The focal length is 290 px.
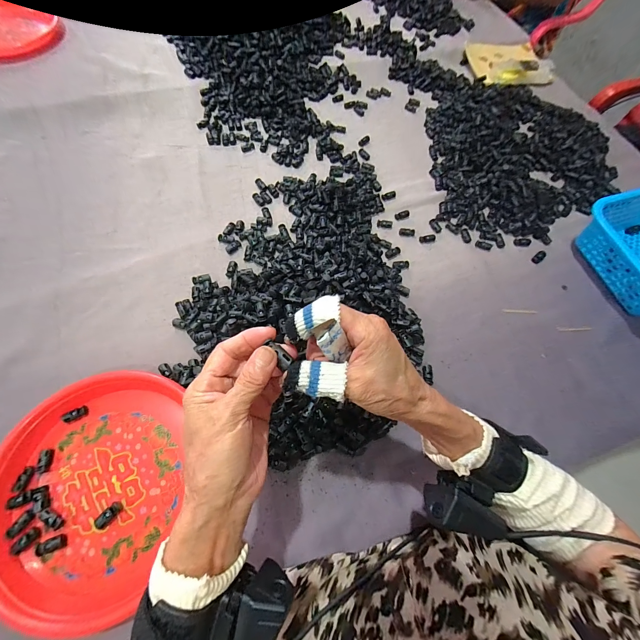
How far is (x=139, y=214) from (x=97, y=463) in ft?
1.32

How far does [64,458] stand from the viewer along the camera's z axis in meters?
0.37

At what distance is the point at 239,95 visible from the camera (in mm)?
636

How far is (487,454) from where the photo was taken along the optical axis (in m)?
0.23

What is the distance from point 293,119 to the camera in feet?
2.06

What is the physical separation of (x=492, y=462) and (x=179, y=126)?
2.541ft

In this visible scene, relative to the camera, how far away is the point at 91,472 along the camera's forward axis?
36.1 centimetres

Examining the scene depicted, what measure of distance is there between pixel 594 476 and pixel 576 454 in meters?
0.82

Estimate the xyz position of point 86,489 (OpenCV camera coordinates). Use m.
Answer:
(-0.284, 0.206, 0.355)

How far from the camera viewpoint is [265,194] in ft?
1.81

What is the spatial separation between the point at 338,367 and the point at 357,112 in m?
0.69

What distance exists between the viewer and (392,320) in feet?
1.43

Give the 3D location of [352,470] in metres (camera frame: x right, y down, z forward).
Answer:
(0.043, 0.197, 0.381)

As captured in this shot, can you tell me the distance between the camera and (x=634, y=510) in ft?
2.88

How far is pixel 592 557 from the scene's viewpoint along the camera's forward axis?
227 mm

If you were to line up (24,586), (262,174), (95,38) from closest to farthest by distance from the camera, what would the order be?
(24,586) < (262,174) < (95,38)

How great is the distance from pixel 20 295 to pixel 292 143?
0.54 metres

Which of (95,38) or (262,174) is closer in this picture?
(262,174)

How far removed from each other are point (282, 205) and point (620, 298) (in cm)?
61.5

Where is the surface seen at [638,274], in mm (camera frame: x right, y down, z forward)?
(489, -70, 447)

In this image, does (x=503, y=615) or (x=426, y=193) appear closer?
(x=503, y=615)

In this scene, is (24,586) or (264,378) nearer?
(264,378)

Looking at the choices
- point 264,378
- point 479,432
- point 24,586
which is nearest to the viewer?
point 264,378
